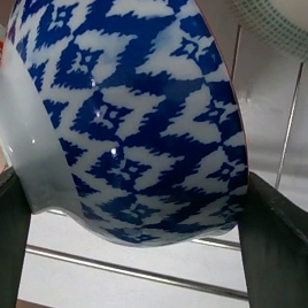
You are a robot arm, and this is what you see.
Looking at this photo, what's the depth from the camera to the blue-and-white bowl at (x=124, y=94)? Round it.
0.11 meters

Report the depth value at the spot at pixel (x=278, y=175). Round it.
0.25 meters

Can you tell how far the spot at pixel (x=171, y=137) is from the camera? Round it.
0.12 meters

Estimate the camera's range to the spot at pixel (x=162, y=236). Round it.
0.14 meters

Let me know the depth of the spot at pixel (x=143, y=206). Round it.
0.13 meters

